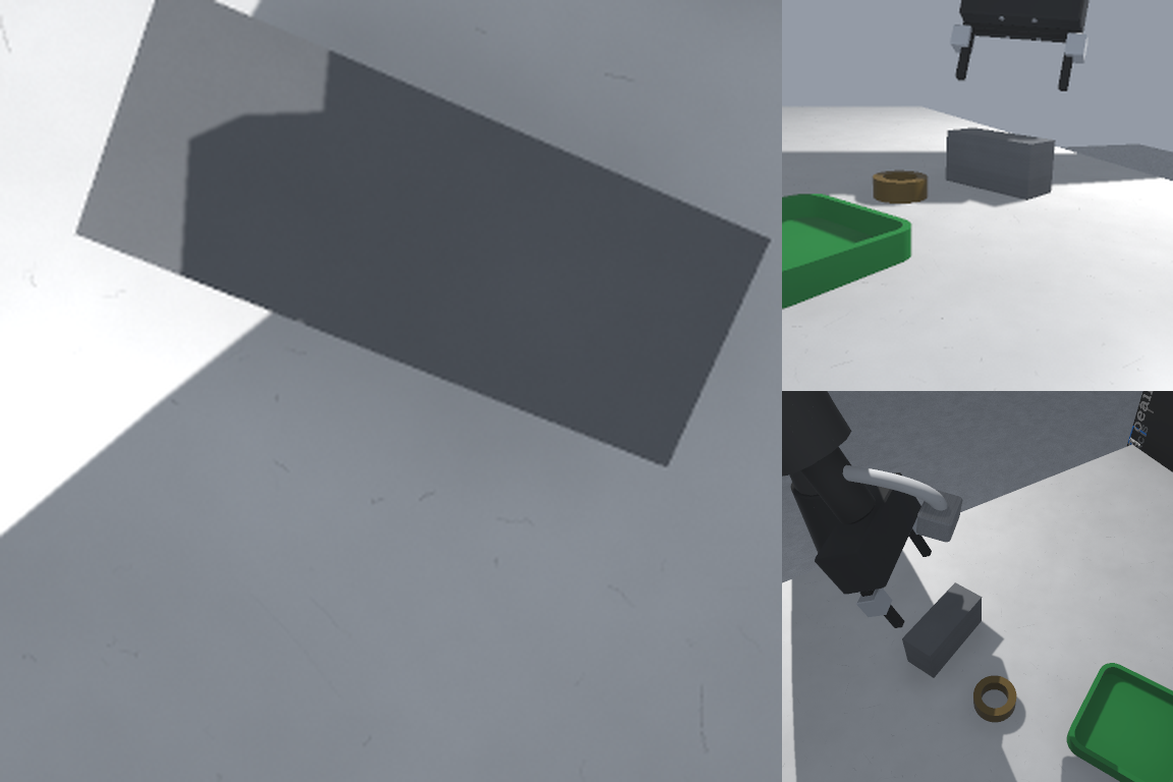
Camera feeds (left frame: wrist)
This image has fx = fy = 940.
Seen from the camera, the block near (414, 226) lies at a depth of 15.3 cm.
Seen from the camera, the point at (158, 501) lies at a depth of 22.2 cm.
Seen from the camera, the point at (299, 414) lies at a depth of 21.6 cm.
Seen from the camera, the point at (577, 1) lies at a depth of 19.3 cm.
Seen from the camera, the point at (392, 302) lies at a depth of 15.6 cm.
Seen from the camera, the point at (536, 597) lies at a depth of 22.1 cm.
